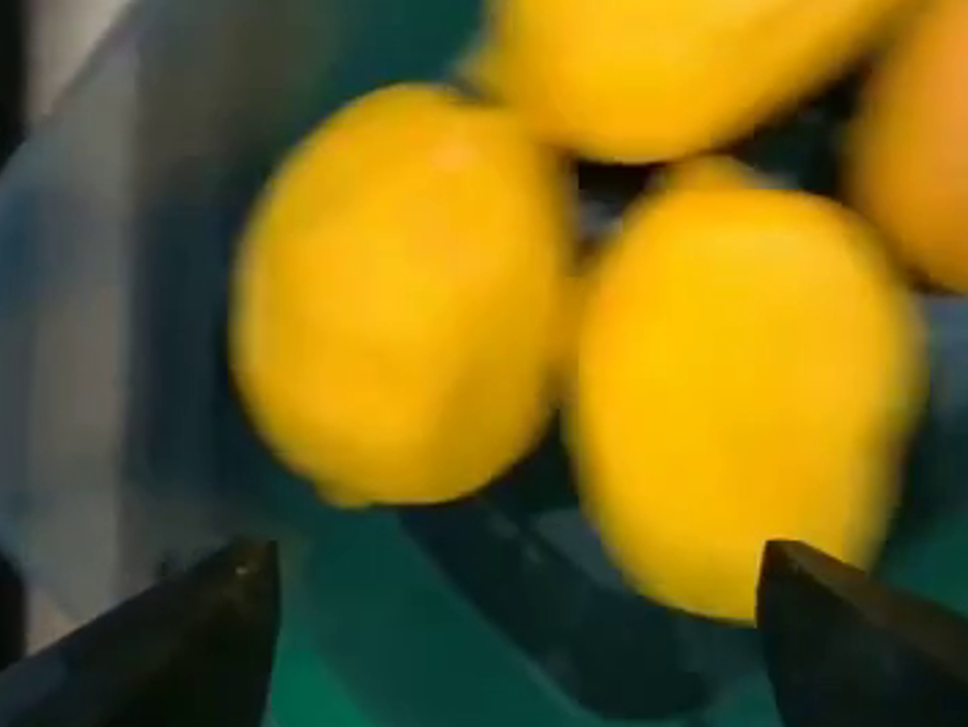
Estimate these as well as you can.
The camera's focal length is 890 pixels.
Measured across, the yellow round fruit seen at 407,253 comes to 54 millimetres.
